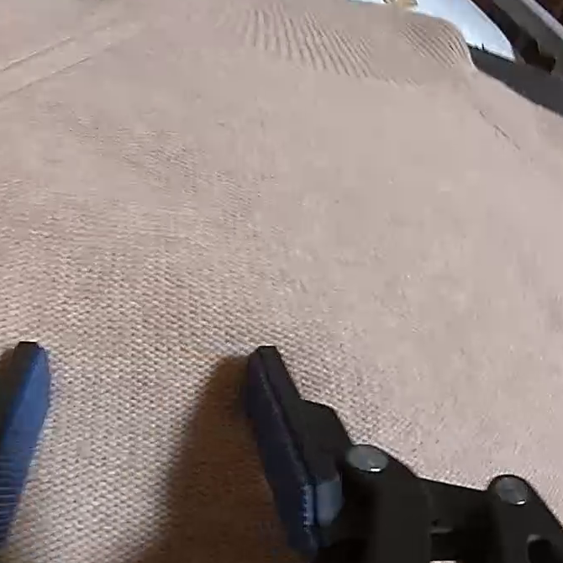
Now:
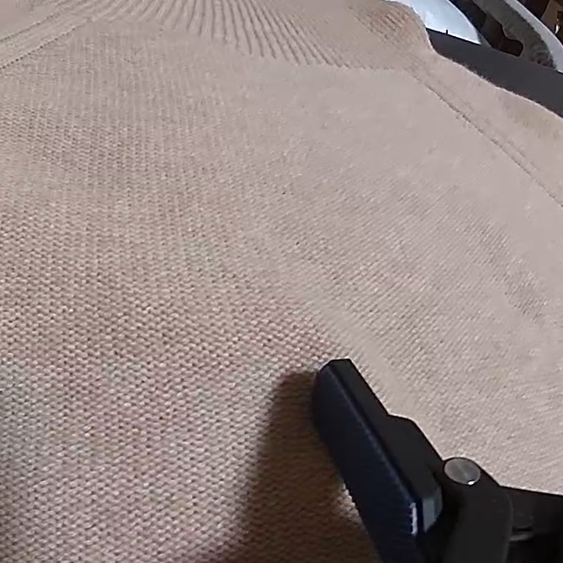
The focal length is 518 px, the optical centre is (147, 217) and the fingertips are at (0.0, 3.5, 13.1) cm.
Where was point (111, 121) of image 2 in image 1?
[174, 126]
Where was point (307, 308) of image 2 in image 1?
[358, 312]
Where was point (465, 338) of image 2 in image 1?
[501, 347]
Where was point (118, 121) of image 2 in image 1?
[182, 126]
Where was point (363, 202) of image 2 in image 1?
[410, 214]
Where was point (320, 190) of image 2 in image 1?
[371, 201]
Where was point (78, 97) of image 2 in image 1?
[142, 100]
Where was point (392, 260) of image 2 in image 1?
[437, 271]
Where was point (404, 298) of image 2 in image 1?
[447, 307]
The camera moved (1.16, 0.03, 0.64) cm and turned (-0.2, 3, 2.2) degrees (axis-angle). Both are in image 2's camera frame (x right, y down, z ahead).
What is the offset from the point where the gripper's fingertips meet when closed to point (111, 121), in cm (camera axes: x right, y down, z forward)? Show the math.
Match in image 1: (174, 126)
Lens distortion: small
Without the rotation = (174, 126) rotated by (0.2, -3, -2.2) degrees = (143, 124)
Parallax in x = 143 - 111 = 32 px
Pixels from centre = 143 - 147 = -4 px
Depth = (focal length × move right - pixels from centre × move ahead) / parallax = (518 × 1.16 - (-4) × 0.64) / 32 = (600.88 - (-2.56)) / 32 = 603.44 / 32 = 18.9 cm
Right of the camera = (x - centre x) × depth / focal length = (111 - 147) × 18.9 / 518 = -1.3 cm
Down from the camera = (y - centre y) × depth / focal length = (121 - 217) × 18.9 / 518 = -3.5 cm
From the fingertips = (right, down, depth) - fingertips = (-1.3, -3.5, 18.9) - (0.0, 3.5, 13.1) = (-1.3, -7.0, 5.8) cm
Between the fingers? no
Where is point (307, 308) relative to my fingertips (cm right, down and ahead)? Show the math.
Match in image 1: (358, 312)
Lens distortion: too large to triangulate
Depth ≈ 13.7 cm
Right of the camera ≈ 4.4 cm
Down from the camera ≈ 2.5 cm
From the fingertips = (right, down, depth) - fingertips = (4.4, 2.5, 13.7) - (0.0, 3.5, 13.1) = (4.4, -1.0, 0.6) cm
Between the fingers? maybe
